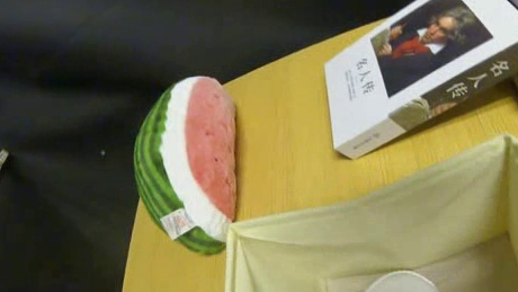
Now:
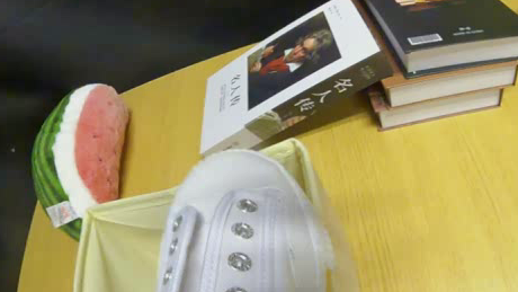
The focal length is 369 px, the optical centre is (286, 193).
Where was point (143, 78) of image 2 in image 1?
[243, 68]
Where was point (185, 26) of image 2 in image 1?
[284, 11]
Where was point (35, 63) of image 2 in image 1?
[120, 60]
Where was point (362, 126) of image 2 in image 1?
[509, 113]
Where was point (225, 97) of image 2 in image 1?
[354, 84]
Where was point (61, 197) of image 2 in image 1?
[174, 205]
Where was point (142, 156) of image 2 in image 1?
[257, 152]
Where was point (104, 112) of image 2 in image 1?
[213, 106]
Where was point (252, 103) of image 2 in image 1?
[392, 89]
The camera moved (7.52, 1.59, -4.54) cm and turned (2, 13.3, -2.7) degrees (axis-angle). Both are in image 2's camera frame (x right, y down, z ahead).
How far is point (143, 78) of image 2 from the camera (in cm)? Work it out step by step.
In image 1: (243, 68)
Lens distortion: too large to triangulate
Estimated depth ≈ 74.0 cm
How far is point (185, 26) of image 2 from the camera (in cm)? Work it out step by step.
In image 1: (284, 11)
Lens distortion: too large to triangulate
Estimated depth ≈ 65.7 cm
